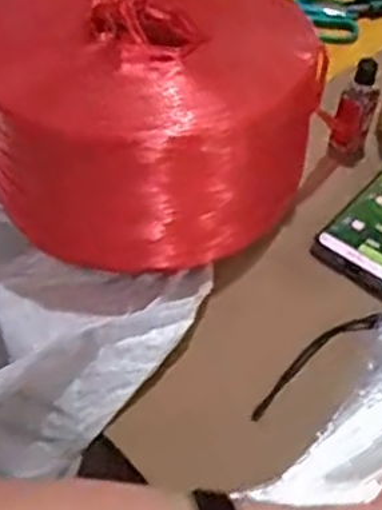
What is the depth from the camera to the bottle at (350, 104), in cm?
66.6
